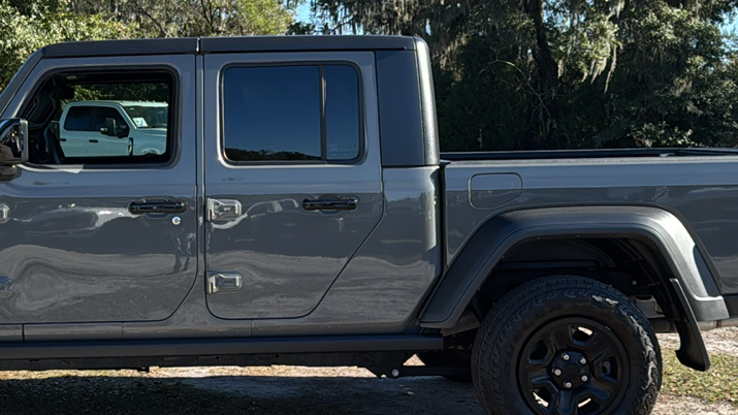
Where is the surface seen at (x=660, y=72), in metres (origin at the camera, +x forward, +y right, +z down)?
(37.30, 8.59, -4.02)

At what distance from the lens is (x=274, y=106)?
5.56m

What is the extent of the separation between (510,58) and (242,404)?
34.7m

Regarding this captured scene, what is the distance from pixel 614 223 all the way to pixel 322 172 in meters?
1.30

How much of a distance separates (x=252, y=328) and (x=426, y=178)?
1040 mm

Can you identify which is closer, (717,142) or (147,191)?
(147,191)

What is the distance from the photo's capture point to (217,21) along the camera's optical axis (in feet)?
135

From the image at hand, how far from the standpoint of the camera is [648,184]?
566cm

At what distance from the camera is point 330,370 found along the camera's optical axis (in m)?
7.69

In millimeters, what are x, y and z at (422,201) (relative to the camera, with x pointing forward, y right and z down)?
(5496, 235, -26)

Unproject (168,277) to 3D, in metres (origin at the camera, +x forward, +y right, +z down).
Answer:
(5.36, -0.89, 0.31)

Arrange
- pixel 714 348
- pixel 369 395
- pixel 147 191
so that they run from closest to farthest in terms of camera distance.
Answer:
pixel 147 191, pixel 369 395, pixel 714 348

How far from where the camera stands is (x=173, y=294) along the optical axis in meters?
5.38

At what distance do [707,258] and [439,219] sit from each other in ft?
4.06

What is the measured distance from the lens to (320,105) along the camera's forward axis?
18.3 feet

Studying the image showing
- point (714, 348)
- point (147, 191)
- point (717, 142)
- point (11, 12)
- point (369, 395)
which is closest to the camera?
point (147, 191)

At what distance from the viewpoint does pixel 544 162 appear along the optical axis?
5.78 m

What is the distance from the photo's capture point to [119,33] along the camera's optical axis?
91.2 feet

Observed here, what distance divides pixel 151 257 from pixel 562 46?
3169cm

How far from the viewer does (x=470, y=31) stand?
129ft

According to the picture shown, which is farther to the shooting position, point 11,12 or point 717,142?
point 717,142

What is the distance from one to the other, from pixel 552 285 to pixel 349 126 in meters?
1.16
